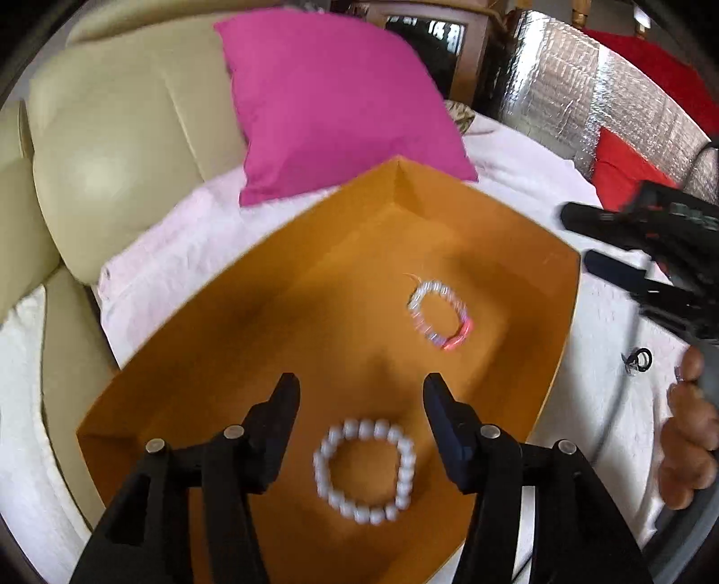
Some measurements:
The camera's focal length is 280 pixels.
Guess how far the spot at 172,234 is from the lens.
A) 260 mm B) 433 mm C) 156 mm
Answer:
A
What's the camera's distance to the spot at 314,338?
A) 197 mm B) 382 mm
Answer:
A
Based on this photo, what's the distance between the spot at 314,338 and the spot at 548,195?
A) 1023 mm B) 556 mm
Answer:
B
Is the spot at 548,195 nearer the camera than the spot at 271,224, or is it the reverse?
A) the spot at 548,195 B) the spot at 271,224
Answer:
B
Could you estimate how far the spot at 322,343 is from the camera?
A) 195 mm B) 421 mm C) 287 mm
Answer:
A
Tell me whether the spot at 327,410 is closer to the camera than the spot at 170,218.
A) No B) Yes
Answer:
B
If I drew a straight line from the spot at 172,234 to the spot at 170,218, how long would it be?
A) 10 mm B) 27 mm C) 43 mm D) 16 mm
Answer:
B
